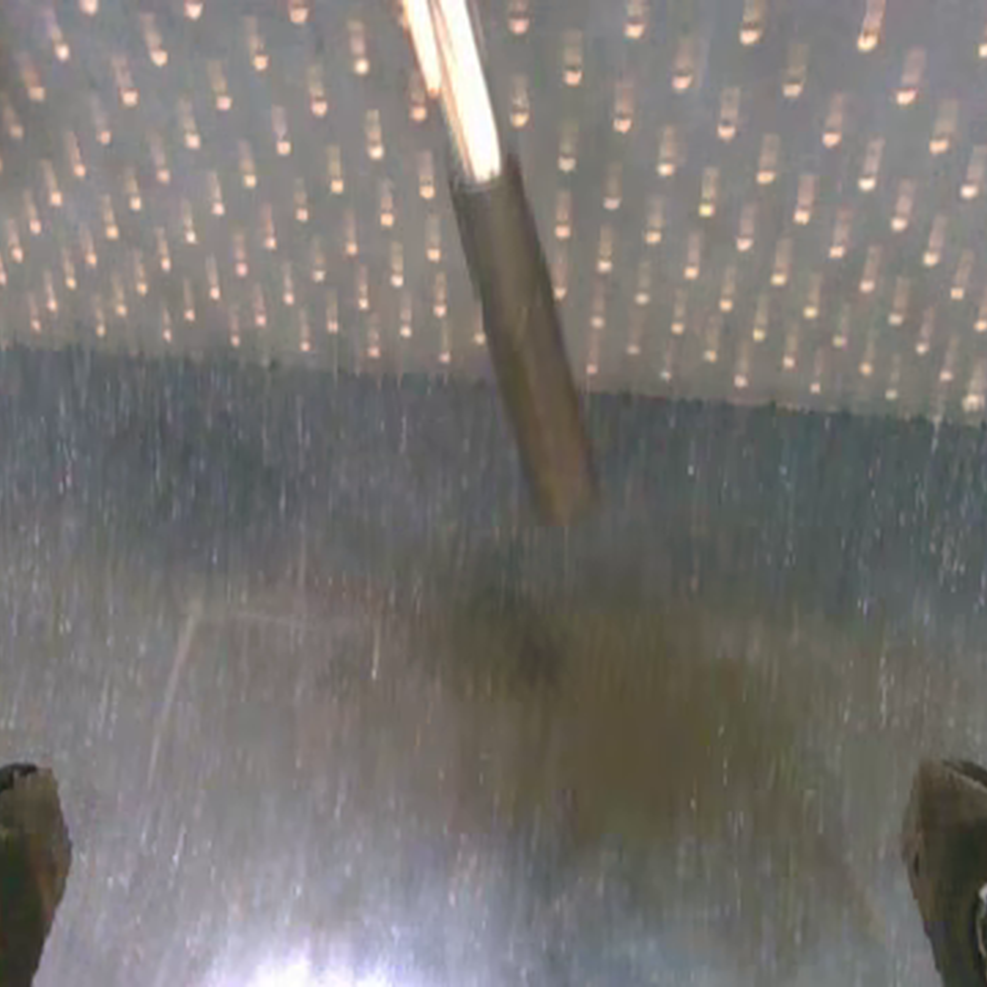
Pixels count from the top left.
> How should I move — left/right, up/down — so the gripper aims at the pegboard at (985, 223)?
129 mm right; 27 mm up
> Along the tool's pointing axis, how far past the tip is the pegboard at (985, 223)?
174 mm
